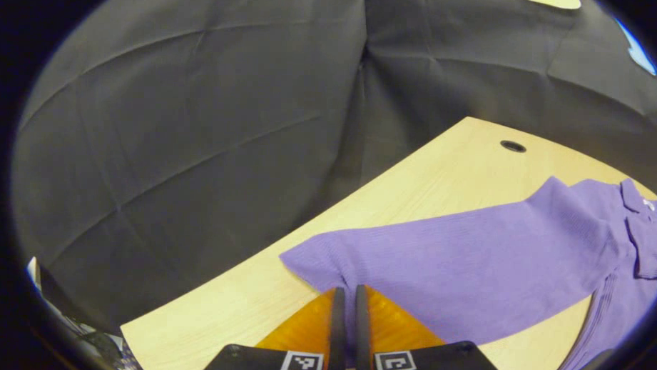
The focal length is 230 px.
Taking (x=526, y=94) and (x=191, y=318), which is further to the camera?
(x=526, y=94)

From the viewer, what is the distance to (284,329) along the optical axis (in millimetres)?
89

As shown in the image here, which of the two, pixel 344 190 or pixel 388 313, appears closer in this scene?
pixel 388 313

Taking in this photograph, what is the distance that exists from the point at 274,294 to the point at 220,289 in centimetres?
5.3

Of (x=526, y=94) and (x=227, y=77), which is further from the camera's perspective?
(x=227, y=77)

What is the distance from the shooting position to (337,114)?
0.814 metres

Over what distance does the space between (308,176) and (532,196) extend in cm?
72.8

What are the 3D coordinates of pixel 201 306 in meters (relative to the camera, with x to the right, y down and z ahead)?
(-0.115, 0.118, 0.150)

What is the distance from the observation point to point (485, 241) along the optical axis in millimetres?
171

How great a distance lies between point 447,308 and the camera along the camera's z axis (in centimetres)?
12.6

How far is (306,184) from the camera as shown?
85.6 centimetres

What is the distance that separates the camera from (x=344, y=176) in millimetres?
956

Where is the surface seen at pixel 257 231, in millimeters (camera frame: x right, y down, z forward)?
(-267, 194, 801)

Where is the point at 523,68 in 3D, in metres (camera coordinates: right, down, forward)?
(0.499, -0.359, 0.353)

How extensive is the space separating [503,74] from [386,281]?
66.1 cm

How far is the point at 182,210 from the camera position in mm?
605

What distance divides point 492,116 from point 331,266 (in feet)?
2.161

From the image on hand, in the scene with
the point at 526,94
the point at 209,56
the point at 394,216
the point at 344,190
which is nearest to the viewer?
the point at 394,216

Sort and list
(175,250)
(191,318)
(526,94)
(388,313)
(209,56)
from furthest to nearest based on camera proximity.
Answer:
(175,250)
(209,56)
(526,94)
(191,318)
(388,313)

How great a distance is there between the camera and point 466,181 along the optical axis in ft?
0.889

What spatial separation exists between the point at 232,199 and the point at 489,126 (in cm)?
79.9

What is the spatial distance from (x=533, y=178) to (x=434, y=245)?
0.255 metres

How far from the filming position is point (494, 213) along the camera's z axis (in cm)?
19.7
